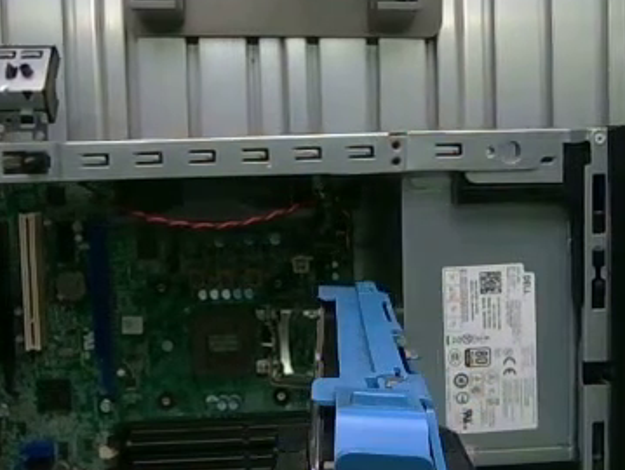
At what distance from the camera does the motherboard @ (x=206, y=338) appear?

45.1 cm.

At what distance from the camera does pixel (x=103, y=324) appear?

44.5 cm.

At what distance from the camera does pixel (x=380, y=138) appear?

28.7 cm.

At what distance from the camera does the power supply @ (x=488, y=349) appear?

31.6 cm.

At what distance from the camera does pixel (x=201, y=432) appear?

45.7 cm.

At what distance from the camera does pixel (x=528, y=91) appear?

46.2 cm.

